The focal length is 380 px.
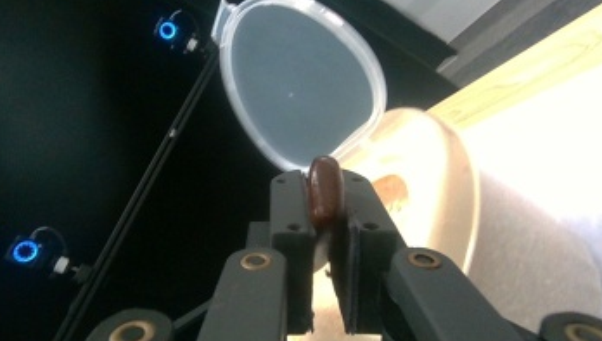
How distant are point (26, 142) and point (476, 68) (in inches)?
70.85

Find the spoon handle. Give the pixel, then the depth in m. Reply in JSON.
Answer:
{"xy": [326, 187], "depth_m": 0.093}

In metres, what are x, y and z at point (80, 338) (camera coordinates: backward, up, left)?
(-1.008, -0.471, 0.619)

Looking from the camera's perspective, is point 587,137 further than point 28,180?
No

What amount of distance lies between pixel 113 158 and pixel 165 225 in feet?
0.890

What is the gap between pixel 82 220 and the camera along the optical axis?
1.090 m

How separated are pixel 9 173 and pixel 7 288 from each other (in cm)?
32.1

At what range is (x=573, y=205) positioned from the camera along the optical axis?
0.281 meters

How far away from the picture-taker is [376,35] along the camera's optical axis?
1.647m

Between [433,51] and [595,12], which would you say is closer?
[595,12]

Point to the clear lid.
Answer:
(303,80)

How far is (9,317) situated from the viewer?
95.8 cm

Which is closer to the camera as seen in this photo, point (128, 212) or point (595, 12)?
point (595, 12)

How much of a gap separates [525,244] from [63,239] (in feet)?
3.911

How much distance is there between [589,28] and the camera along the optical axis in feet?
1.240

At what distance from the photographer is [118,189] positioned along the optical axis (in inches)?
45.46

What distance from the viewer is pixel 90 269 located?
41.96 inches

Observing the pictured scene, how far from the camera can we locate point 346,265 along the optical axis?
0.082 meters

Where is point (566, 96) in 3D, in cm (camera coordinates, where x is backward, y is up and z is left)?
(-33.4, 6.4, -22.8)

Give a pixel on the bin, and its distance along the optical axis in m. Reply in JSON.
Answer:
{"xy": [445, 198], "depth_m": 0.176}
